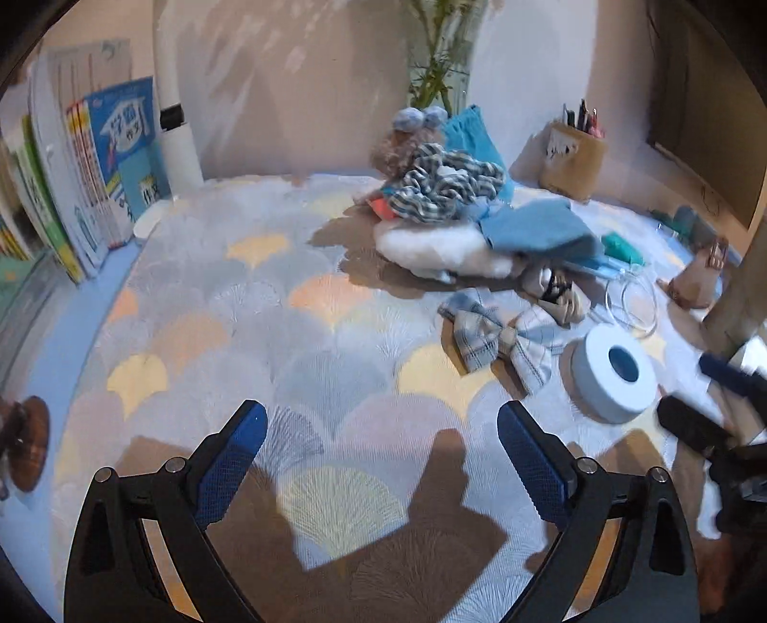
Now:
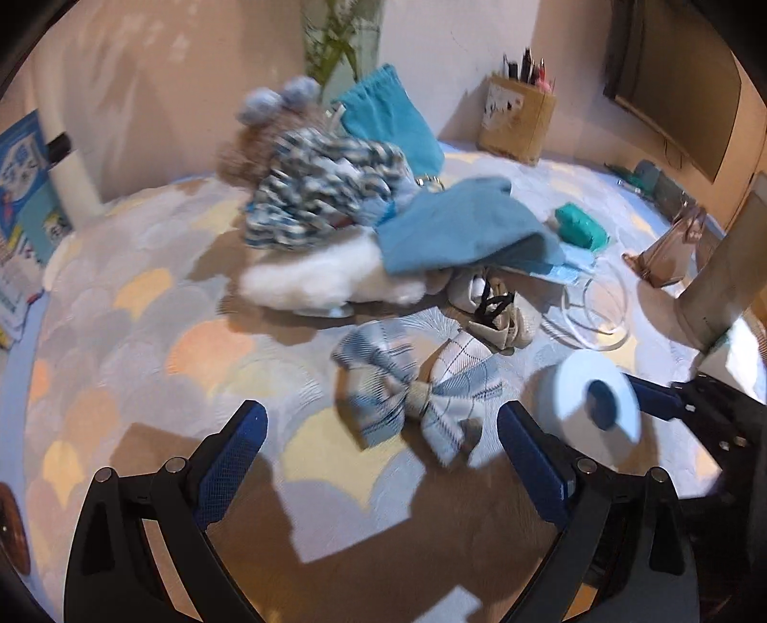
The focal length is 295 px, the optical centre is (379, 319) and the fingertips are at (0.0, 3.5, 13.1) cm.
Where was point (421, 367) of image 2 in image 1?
[504, 325]
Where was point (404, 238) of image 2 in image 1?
[499, 229]
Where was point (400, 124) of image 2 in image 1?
[482, 156]
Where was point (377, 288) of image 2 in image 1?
[478, 262]
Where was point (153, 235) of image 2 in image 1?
[266, 209]
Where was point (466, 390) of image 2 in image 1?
[540, 340]
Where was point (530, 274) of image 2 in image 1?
[583, 268]
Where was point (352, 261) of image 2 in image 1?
[465, 239]
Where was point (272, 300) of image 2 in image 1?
[404, 257]
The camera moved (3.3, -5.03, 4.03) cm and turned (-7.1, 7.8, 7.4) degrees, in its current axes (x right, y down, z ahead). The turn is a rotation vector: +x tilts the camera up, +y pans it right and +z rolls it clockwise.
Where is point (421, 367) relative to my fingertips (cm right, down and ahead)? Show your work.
Match in image 1: (504, 325)
Lens distortion: small
Corrected for the turn = (504, 325) rotated by (7.1, -7.8, -7.4) degrees = (457, 276)
Parallax in y = 276 - 367 = -91 px
Pixels from centre = 276 - 319 = -43 px
Depth = (focal length * move down - pixels from centre * move ahead) / parallax = (295 * (-5.03) - (-43) * 4.03) / (-91) = (-1483.85 - (-173.29)) / (-91) = -1310.56 / (-91) = 14.4 cm
Right of the camera = (x - centre x) * depth / focal length = (421 - 379) * 14.4 / 295 = 2.1 cm
Down from the camera = (y - centre y) * depth / focal length = (367 - 319) * 14.4 / 295 = 2.3 cm
Offset = (right, down, depth) - fingertips = (2.1, 2.3, 14.4) - (0.0, 3.5, 13.1) = (2.1, -1.2, 1.3) cm
Is that point where the fingertips would close? no
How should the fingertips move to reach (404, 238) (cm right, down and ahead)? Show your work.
Match in image 1: (499, 229)
Lens distortion: too large to triangulate
Depth: about 12.5 cm
Right of the camera = (x - centre x) * depth / focal length = (404 - 379) * 12.5 / 295 = 1.1 cm
Down from the camera = (y - centre y) * depth / focal length = (238 - 319) * 12.5 / 295 = -3.4 cm
Offset = (right, down, depth) - fingertips = (1.1, -3.4, 12.5) - (0.0, 3.5, 13.1) = (1.1, -6.9, -0.6) cm
Is that point where the fingertips would close? no
